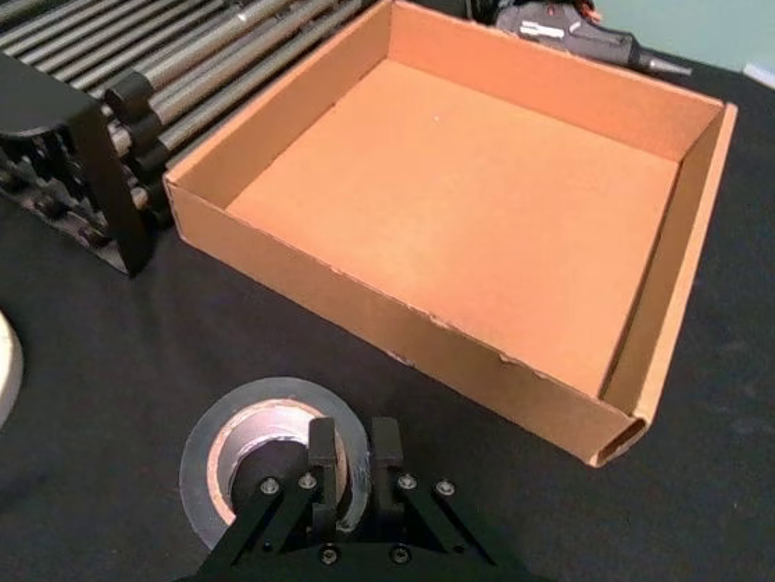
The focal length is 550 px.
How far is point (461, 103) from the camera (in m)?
0.338
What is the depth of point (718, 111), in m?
0.281
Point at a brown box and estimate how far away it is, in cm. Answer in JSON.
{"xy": [479, 197], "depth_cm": 28.5}
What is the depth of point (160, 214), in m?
0.253
